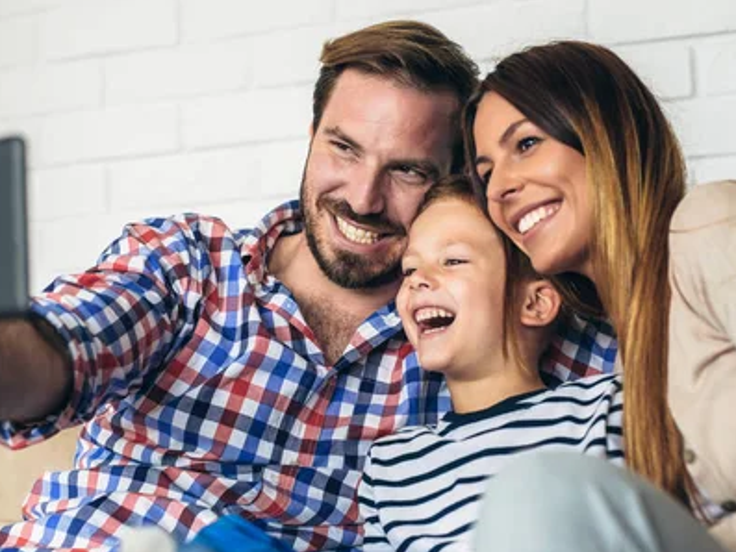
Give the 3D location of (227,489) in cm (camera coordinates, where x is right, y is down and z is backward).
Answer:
(-19, 28, -156)

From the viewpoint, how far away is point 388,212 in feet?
5.78

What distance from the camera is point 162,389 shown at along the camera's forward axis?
1.61 metres

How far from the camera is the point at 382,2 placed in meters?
1.99

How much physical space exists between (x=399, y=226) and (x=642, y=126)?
0.45 meters

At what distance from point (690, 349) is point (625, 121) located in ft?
1.25

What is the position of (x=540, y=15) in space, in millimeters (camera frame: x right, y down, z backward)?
(282, -426, -1907)

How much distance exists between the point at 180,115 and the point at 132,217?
20 centimetres

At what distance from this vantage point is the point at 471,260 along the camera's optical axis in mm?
1576

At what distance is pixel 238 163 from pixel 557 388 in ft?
2.67

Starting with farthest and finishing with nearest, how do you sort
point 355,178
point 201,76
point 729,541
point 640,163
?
point 201,76 > point 355,178 > point 640,163 > point 729,541

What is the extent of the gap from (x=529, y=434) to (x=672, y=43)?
760 mm

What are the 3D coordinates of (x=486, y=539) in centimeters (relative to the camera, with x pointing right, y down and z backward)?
(9, 19, -85)

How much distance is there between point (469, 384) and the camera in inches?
61.1

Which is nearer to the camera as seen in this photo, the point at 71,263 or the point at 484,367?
the point at 484,367

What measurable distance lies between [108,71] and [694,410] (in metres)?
1.39

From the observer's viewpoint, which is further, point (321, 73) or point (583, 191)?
point (321, 73)

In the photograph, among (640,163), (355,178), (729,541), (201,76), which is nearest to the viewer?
(729,541)

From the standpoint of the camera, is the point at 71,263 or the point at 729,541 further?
the point at 71,263

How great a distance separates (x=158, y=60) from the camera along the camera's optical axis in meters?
2.13

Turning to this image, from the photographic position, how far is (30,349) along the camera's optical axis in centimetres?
122

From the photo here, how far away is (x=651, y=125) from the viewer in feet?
4.78

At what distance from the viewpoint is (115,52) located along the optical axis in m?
2.16
